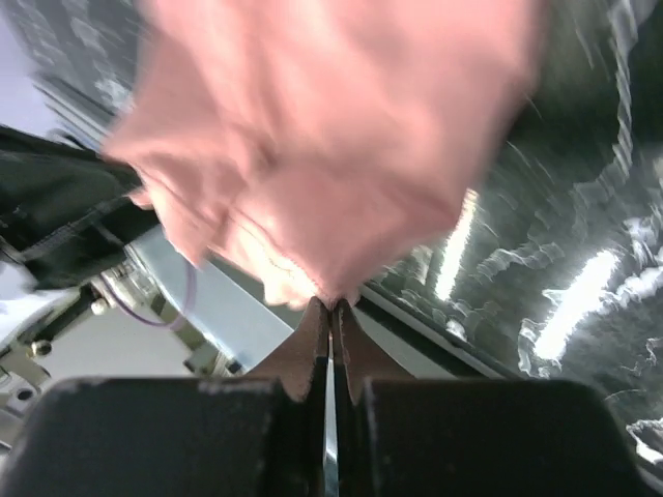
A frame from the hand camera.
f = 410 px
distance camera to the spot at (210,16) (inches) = 7.6
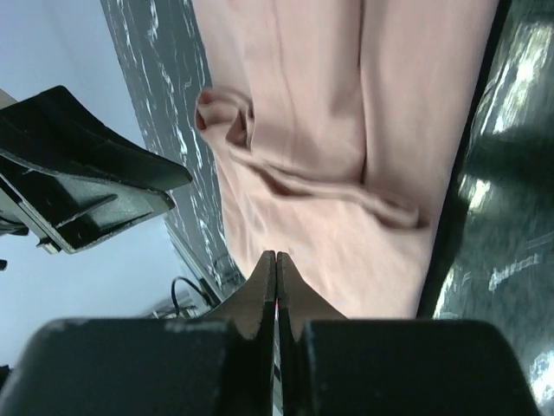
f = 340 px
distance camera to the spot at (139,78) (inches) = 19.5
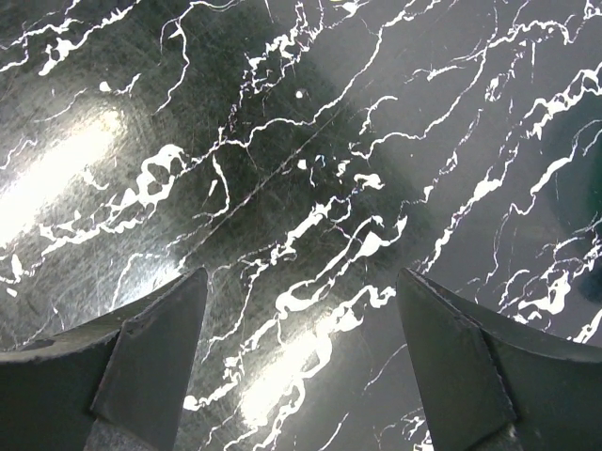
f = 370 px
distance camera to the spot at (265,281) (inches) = 10.5
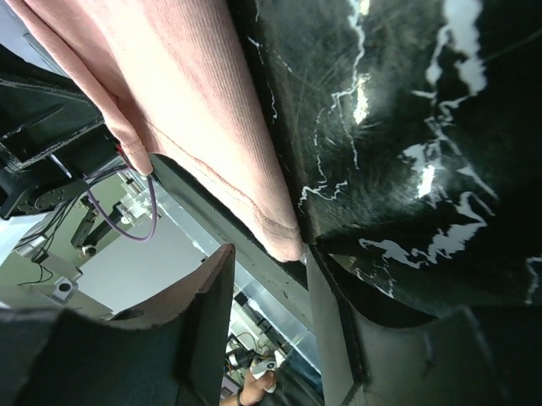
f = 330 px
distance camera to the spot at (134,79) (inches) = 6.3
